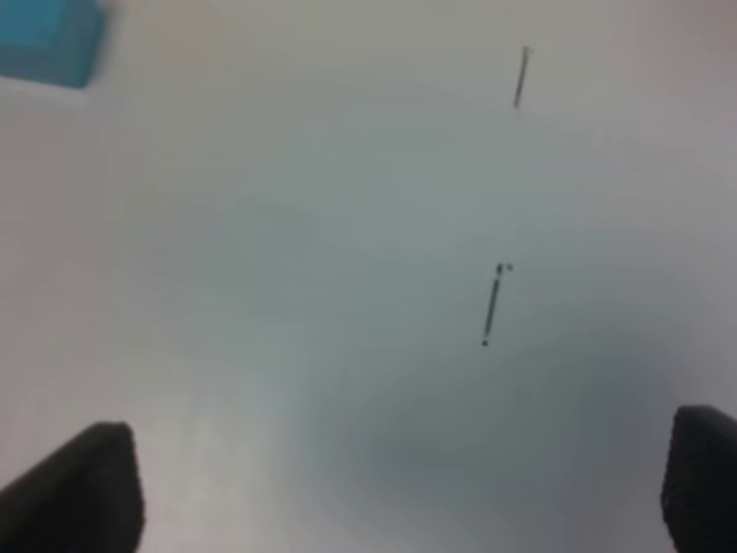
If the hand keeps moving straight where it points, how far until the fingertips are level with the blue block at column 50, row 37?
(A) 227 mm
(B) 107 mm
A

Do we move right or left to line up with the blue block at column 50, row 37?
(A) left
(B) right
A

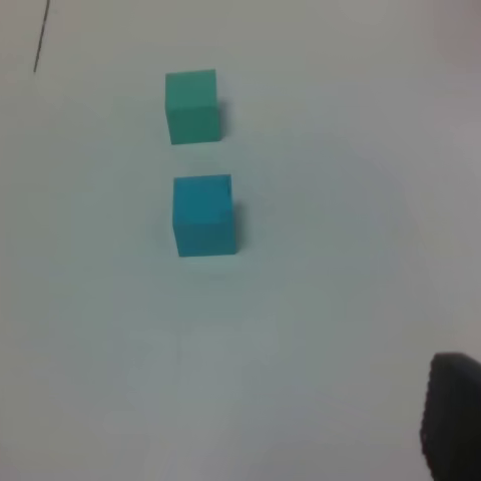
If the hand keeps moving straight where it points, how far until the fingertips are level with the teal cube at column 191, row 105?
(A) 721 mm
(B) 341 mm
B

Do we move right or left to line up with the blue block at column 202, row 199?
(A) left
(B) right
B

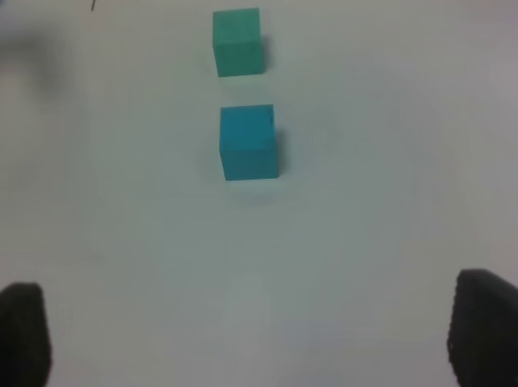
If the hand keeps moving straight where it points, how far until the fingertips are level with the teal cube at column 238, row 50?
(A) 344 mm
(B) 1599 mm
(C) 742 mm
A

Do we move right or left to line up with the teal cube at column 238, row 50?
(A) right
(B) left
A

